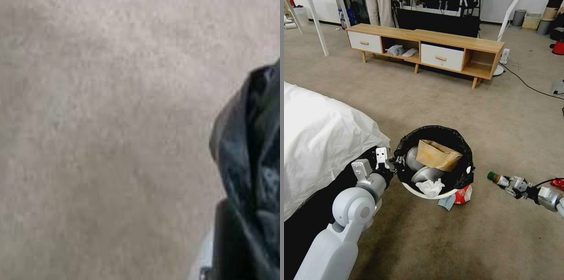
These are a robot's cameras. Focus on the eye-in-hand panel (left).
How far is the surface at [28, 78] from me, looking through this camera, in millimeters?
746 millimeters.

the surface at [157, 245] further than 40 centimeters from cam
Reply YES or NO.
YES.

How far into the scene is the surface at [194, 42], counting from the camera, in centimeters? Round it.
94 centimeters.

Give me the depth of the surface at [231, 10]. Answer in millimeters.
1055 millimeters.

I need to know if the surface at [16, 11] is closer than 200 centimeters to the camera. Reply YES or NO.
YES.

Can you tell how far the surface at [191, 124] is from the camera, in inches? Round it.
31 inches.

